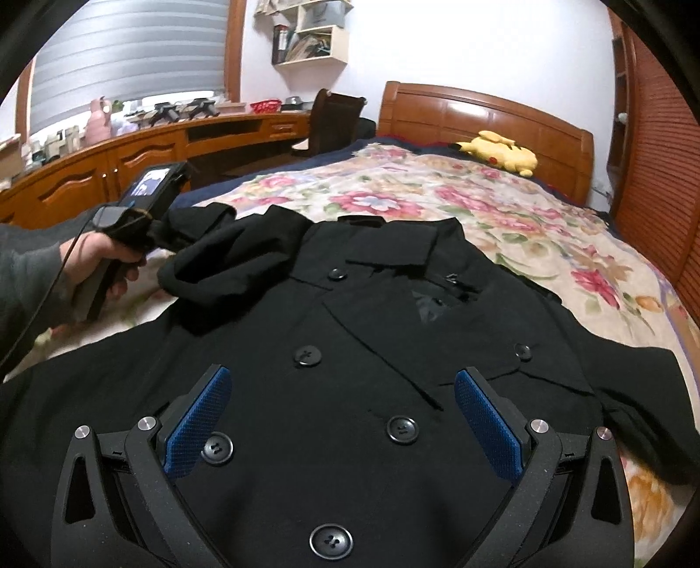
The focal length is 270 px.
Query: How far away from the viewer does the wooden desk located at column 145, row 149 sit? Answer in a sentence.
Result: That's 78.4 centimeters.
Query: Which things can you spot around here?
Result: I can see a black coat, a bed with a floral cover, a yellow plush toy, a wooden headboard, a long wooden desk, a chair, wall shelves, a window blind, a slatted wooden door and a hand holding a dark device.
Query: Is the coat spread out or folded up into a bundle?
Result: It is mostly spread out flat, with one sleeve bunched up.
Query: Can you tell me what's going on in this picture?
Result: A black buttoned coat lies on a flower-patterned bed in a bedroom while a hand holds a dark device at the left, with two blue-padded gripper fingers in the foreground.
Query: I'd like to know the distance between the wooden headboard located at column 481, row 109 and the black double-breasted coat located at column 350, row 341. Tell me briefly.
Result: About 179.0 centimeters.
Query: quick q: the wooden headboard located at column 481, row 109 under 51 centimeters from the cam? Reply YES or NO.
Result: NO
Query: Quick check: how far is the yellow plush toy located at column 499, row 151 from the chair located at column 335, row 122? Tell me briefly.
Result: Around 90.4 centimeters.
